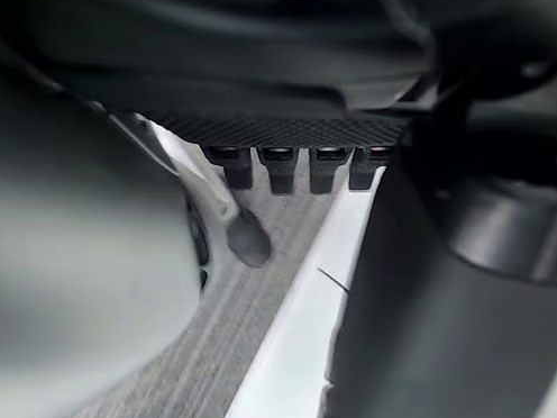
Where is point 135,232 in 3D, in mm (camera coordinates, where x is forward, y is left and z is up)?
(106, 44, -7)

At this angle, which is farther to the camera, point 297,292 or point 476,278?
point 297,292

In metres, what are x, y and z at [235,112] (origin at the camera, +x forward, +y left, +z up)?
(0.069, 0.008, 0.019)

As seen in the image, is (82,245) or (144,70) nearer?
(144,70)

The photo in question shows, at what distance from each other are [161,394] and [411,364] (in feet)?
2.327

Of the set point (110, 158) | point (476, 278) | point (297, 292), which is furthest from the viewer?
point (297, 292)

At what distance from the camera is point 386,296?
56 millimetres

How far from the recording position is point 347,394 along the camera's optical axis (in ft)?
0.231

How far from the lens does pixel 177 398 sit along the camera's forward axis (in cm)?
63.6

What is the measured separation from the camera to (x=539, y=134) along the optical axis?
45 millimetres

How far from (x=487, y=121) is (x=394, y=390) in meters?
0.047

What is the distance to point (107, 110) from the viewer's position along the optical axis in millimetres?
100

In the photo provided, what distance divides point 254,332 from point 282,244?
17.9 centimetres

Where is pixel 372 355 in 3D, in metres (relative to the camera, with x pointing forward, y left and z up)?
(0.060, -0.017, -0.027)

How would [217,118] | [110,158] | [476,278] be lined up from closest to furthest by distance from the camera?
[476,278]
[217,118]
[110,158]

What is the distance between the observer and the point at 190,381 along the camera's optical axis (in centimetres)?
63.6

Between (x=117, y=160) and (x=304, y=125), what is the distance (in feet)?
0.194

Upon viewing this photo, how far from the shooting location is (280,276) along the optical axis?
0.631 metres

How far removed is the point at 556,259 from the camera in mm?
38

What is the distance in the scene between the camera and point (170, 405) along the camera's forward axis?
2.085 ft

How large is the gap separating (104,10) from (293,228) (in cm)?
58.3

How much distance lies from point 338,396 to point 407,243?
4.5 centimetres

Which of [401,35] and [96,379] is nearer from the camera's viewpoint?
[401,35]
